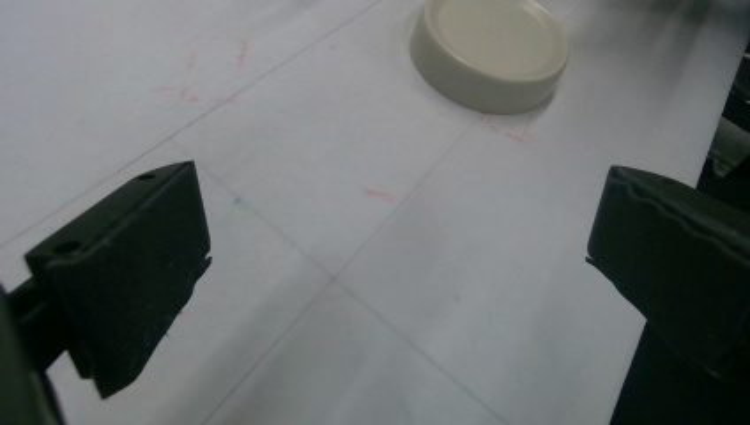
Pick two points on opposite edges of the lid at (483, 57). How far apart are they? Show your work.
Real size: about 8.2 cm
Edge pixels: (411, 57), (566, 57)
Apparent size = 566 - 411 = 155 px
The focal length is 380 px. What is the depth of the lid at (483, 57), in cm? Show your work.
Depth = focal length * real size / apparent size = 380 * 8.2 / 155 = 20.1 cm
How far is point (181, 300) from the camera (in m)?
0.07
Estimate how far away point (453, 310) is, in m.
0.14
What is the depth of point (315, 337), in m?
0.13
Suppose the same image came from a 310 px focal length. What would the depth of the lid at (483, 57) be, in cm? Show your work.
Depth = focal length * real size / apparent size = 310 * 8.2 / 155 = 16.4 cm
